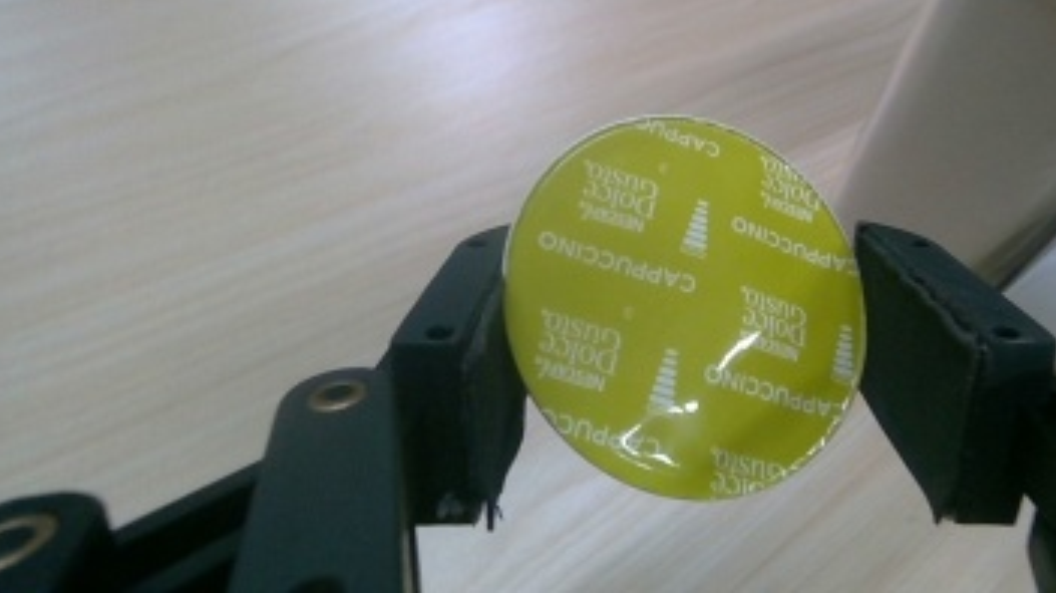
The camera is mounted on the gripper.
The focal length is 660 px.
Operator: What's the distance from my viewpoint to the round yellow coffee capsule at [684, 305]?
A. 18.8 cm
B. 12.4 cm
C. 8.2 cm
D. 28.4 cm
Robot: C.
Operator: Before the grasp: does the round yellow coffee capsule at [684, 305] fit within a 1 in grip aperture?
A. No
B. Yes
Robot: A.
